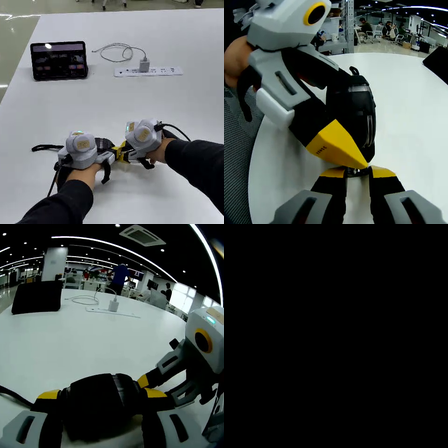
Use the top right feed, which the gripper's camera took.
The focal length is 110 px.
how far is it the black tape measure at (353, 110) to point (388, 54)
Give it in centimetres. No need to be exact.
approximately 46 centimetres

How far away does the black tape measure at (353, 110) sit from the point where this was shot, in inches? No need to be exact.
approximately 3 inches

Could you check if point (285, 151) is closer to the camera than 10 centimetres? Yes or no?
no

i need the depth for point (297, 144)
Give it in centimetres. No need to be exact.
approximately 16 centimetres

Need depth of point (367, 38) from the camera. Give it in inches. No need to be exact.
approximately 138 inches

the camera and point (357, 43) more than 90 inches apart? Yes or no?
yes

